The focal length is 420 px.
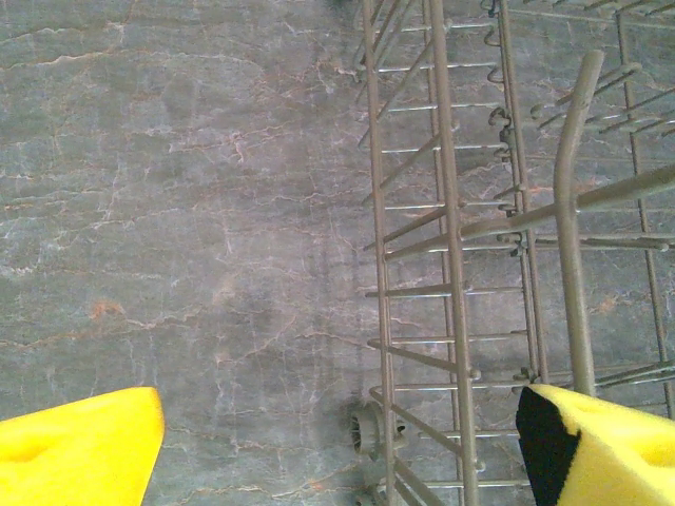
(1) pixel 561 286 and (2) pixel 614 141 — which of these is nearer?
(1) pixel 561 286

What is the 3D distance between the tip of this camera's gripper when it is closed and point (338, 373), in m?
0.202

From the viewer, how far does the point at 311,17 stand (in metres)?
0.323

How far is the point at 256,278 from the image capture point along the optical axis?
28.8 centimetres

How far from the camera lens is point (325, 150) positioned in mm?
310

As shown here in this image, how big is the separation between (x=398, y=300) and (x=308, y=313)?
0.219ft

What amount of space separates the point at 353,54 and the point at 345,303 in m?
0.195

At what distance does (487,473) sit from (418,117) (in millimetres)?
275

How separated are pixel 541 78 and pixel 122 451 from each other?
1.322 feet

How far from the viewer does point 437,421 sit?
0.299m

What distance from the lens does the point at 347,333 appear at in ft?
0.968

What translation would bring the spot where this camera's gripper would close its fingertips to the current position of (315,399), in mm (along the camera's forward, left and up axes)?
(191, 13, -65)

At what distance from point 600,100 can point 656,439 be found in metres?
0.385

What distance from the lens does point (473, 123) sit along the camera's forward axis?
337 mm

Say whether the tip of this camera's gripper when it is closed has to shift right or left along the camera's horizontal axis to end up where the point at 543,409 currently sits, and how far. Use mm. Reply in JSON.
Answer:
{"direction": "right", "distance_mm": 41}

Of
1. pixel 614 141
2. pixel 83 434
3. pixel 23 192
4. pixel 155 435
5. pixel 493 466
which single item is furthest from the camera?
pixel 614 141

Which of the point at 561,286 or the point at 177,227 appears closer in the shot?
the point at 177,227

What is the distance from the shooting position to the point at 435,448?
0.296m

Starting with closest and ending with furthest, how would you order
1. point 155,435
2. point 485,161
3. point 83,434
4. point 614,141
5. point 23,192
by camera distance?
point 83,434, point 155,435, point 23,192, point 485,161, point 614,141

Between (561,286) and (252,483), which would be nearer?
(252,483)

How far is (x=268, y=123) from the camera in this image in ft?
0.999

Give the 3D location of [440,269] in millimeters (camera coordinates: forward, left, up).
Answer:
(315, -82, -12)

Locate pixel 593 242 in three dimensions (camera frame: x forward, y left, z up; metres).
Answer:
(0.343, -0.218, 0.009)

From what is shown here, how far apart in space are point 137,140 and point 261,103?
0.091 m

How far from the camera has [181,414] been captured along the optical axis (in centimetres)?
26.7

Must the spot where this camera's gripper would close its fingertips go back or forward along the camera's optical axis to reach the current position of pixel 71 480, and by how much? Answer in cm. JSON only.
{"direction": "back", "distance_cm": 2.8}

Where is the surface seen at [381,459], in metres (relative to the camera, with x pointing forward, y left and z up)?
(0.287, -0.034, -0.143)
